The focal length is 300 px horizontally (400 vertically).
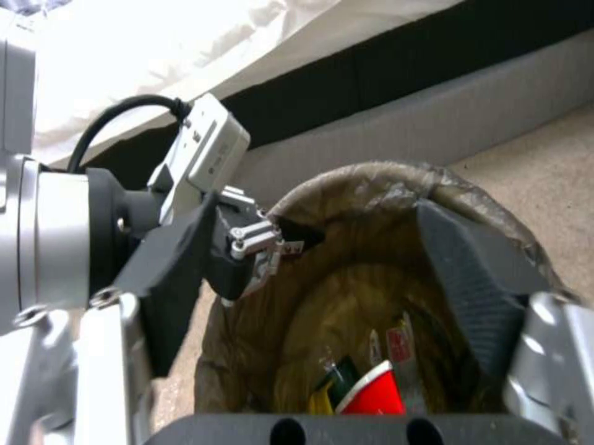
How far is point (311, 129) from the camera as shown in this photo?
78.6 centimetres

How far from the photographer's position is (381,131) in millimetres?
775

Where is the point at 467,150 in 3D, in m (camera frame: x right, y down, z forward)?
(0.473, -0.162, 0.832)

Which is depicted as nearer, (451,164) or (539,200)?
(539,200)

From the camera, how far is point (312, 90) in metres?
0.74

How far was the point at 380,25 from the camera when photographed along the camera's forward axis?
0.64 meters

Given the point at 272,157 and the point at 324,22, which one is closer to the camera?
the point at 324,22

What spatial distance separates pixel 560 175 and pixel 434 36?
0.39 meters

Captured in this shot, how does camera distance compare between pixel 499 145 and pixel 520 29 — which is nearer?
pixel 520 29

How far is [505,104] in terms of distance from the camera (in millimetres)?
769

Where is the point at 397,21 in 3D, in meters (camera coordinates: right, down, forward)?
(0.215, -0.333, 0.640)

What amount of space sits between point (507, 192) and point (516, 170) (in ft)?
0.23

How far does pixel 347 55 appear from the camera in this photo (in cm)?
69.8

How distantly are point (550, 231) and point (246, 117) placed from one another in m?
0.70

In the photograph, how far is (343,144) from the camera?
31.29 inches

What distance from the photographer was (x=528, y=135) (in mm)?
817

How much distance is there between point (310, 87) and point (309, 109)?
4.4 cm

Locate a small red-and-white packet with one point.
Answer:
(399, 342)
